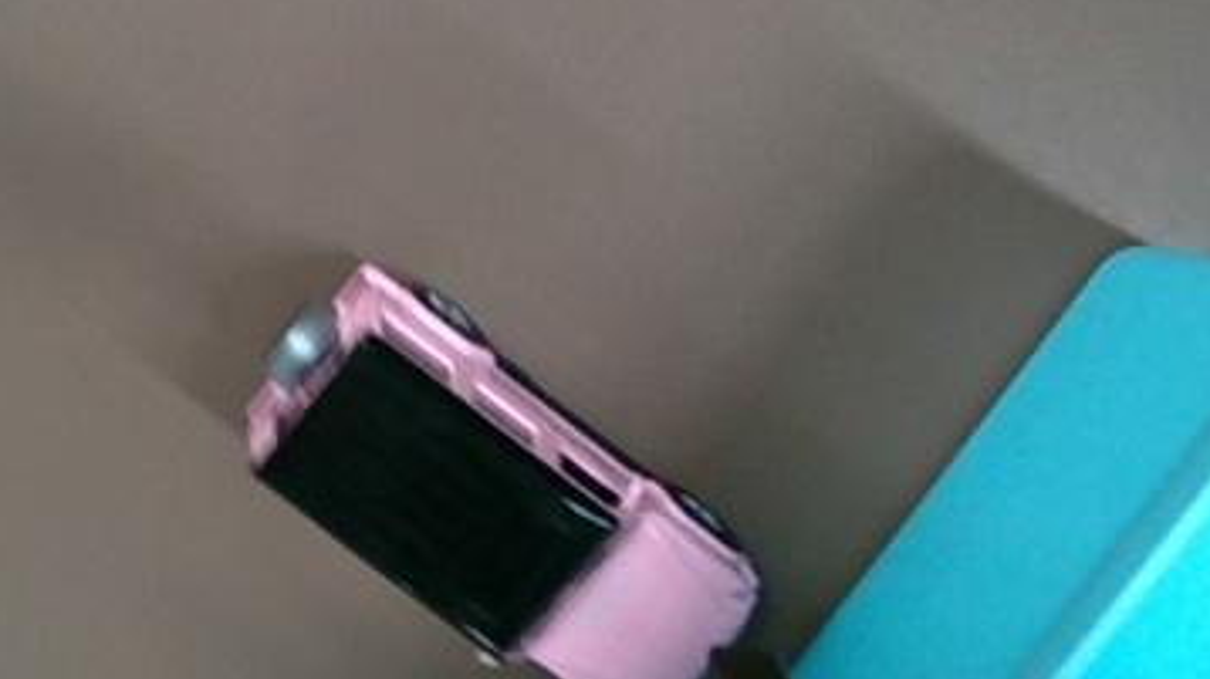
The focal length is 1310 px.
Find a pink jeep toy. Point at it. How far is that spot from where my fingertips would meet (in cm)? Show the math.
Where the fingertips would meet: at (334, 674), depth ≈ 16.4 cm
Pink jeep toy: at (583, 565), depth ≈ 29.2 cm
Forward = object depth - fingertip depth = 29.2 - 16.4 = 12.8 cm
Right of the fingertips ≈ 4.7 cm
Down from the fingertips ≈ 2.3 cm
Straight-line distance = sqrt(forward^2 + right^2 + down^2) = sqrt(12.8^2 + 4.7^2 + 2.3^2) = 13.8 cm
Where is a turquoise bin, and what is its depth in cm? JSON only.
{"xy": [1174, 630], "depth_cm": 32.9}
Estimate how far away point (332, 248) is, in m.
0.328
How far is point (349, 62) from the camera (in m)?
0.322
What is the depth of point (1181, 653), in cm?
32.9
